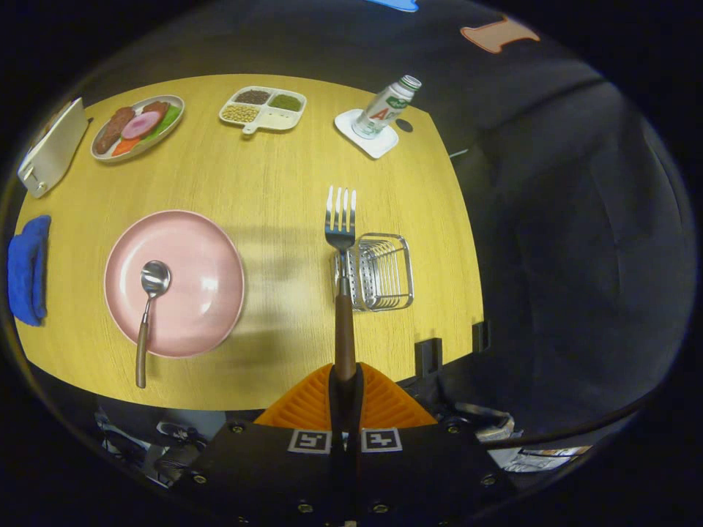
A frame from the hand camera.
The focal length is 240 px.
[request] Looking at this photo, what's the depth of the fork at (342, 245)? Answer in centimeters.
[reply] 17.8 cm
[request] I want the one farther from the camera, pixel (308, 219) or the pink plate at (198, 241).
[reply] pixel (308, 219)
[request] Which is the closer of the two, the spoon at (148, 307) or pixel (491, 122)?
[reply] the spoon at (148, 307)
